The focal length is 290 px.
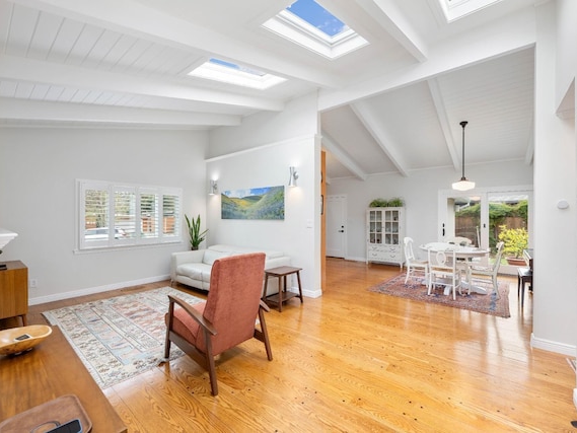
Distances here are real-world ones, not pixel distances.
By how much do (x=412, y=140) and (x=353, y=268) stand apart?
3.31 meters

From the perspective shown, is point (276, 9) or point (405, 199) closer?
point (276, 9)

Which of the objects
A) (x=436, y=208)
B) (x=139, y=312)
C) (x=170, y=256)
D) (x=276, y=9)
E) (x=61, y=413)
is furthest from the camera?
(x=436, y=208)

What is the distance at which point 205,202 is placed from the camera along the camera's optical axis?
6573 mm

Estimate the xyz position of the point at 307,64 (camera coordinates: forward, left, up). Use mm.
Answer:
(3716, -252, 1973)

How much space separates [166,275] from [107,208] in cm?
172

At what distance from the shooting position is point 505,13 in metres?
2.91

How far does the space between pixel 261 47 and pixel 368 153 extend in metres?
4.48

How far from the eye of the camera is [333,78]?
4123 millimetres

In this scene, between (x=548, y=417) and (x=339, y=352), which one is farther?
(x=339, y=352)

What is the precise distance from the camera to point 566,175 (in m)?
2.63

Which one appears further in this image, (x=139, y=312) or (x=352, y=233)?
(x=352, y=233)

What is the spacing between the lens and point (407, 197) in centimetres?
760

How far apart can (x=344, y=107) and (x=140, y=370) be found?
5.06 meters

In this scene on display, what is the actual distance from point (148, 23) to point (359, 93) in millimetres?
2782

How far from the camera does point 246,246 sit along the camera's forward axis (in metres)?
5.61

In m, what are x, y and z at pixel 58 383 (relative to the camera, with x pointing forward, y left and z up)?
(1.39, 1.11, -0.81)

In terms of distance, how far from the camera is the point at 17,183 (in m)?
4.16

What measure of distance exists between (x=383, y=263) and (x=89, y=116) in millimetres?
7066

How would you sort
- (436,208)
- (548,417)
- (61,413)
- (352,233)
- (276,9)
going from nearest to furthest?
(61,413) < (548,417) < (276,9) < (436,208) < (352,233)

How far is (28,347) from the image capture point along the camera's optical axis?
5.51 ft

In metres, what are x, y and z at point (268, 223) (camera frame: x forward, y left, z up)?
(5.27, 0.37, -0.13)

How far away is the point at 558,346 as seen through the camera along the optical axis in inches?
108
